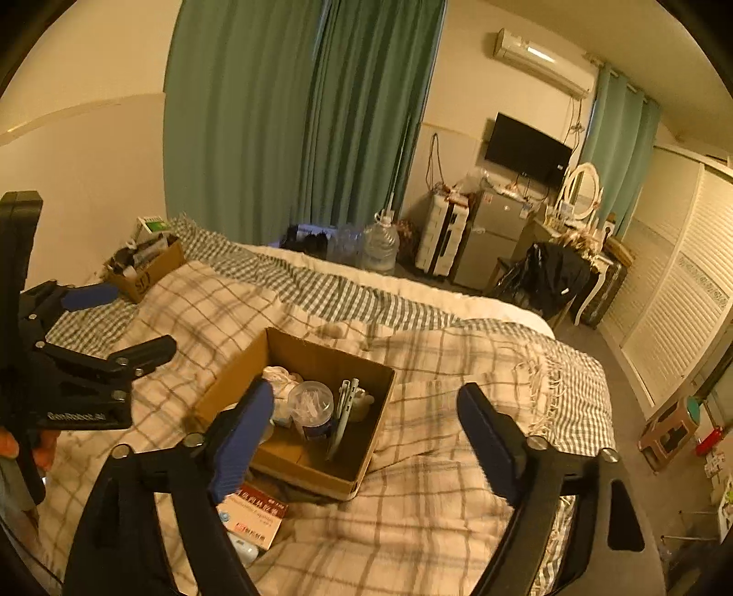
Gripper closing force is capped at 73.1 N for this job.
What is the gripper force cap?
73.1 N
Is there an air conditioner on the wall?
Yes, there is.
Which of the point located at (346, 413) and the point at (394, 315) is at the greater distance from the camera?
The point at (394, 315)
Which is nearer to us in this shot, the point located at (314, 408) or the point at (353, 322)?
The point located at (314, 408)
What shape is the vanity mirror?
Oval
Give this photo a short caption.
Robot gripper over a bed in a cluttered bedroom
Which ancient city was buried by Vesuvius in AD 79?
Pompeii was buried when Mount Vesuvius erupted in AD 79.
